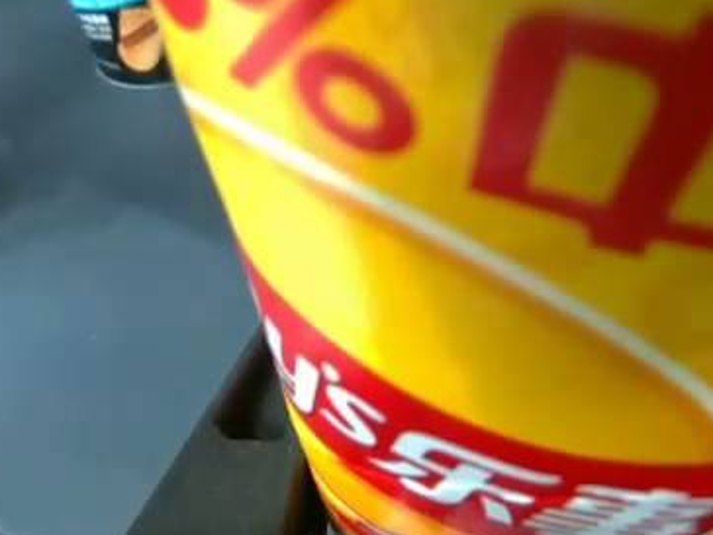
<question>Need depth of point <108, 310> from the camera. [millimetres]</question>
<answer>284</answer>
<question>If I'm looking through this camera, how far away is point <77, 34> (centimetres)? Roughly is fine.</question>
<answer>41</answer>
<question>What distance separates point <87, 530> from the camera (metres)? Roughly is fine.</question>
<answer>0.23</answer>
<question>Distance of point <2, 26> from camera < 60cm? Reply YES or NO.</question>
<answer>YES</answer>
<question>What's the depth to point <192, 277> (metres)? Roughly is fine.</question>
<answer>0.29</answer>
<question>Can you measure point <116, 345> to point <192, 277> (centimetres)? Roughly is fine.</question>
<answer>4</answer>
